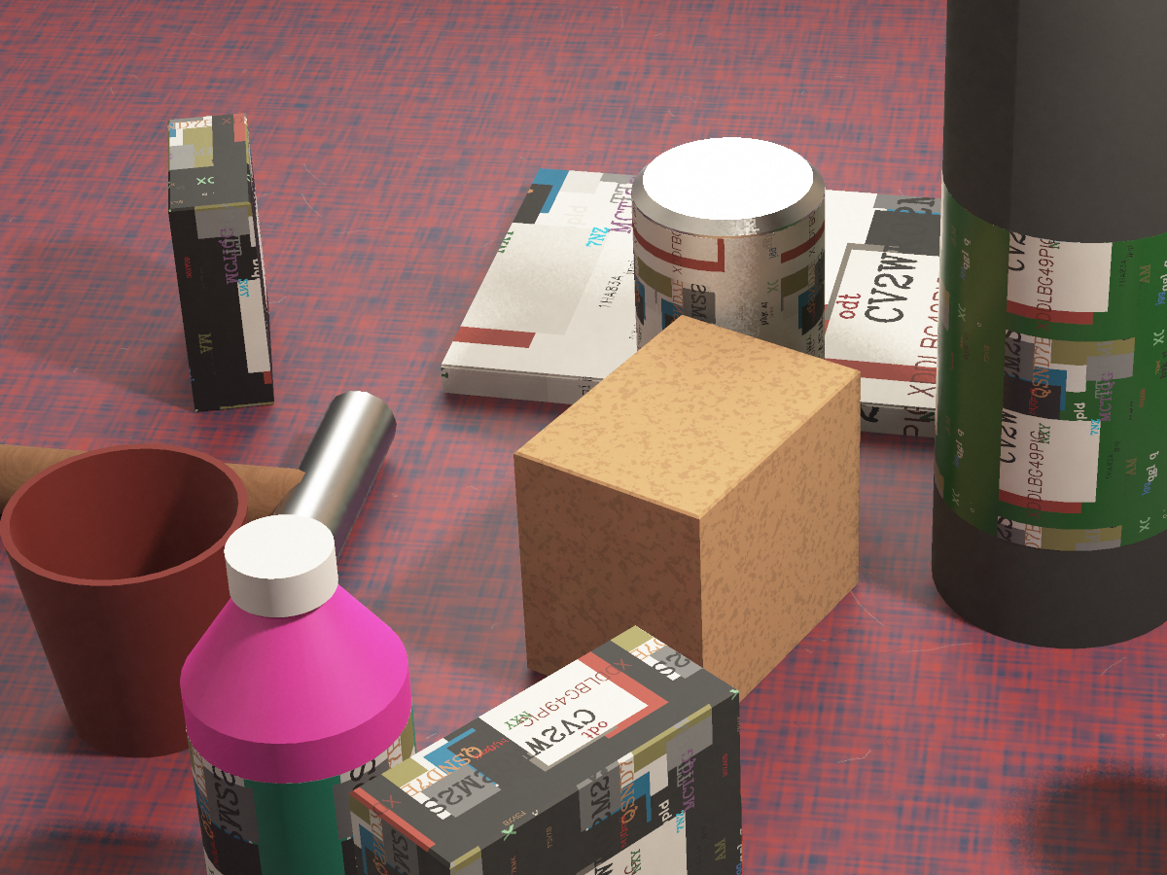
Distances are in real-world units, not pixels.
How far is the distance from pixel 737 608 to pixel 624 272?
263mm

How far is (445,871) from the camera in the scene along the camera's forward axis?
2.175 feet

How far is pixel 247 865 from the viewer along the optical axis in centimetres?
84.8

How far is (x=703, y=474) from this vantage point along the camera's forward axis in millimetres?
937

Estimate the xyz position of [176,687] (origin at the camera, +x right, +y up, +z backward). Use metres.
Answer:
(-0.129, -0.079, -0.954)

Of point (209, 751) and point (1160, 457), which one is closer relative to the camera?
point (209, 751)

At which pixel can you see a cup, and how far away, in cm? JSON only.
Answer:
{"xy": [132, 620], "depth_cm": 92.9}

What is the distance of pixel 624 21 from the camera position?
4.614 feet

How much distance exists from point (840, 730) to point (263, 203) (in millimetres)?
423

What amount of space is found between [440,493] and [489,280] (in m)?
0.13

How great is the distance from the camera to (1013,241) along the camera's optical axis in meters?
0.92

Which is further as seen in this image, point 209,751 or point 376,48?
point 376,48

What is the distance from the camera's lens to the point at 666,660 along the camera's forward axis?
71.8cm

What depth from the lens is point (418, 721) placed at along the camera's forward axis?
98.0cm

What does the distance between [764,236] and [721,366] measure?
0.155 ft

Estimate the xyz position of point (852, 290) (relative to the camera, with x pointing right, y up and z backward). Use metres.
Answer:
(0.105, 0.057, -1.172)

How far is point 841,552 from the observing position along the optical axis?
39.90 inches

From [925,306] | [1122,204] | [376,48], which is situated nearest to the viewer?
[1122,204]
